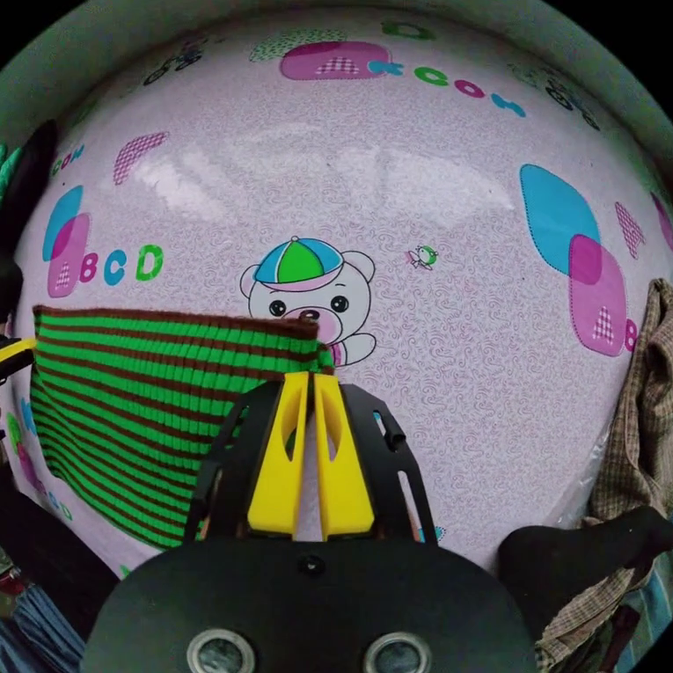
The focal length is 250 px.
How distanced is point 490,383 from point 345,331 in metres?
0.113

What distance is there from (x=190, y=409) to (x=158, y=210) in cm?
18.2

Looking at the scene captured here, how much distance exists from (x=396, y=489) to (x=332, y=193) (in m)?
0.184

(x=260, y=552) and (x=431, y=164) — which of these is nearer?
(x=260, y=552)

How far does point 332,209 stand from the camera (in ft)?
0.551

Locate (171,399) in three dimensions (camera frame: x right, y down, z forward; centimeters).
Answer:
(-12.3, 4.4, 15.3)

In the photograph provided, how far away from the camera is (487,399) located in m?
0.161

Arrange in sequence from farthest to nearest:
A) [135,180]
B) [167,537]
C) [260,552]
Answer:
[135,180] > [167,537] > [260,552]

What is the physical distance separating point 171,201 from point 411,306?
0.723ft

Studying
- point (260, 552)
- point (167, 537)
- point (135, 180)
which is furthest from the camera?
point (135, 180)

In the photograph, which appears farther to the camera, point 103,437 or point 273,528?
point 103,437

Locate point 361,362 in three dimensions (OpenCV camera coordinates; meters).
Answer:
(0.017, 0.017, 0.166)

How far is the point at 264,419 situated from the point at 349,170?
18.1 cm

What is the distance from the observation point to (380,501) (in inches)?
2.34

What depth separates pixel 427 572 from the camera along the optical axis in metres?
0.037

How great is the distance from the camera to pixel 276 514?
0.053m

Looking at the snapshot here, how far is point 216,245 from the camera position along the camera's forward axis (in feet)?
0.565

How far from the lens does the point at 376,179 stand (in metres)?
0.166

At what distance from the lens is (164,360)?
0.508 ft

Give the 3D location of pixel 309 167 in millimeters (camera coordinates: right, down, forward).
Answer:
(-18, -132, 169)

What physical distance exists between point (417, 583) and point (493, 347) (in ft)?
0.544

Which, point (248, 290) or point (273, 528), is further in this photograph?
point (248, 290)

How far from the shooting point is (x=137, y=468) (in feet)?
0.503
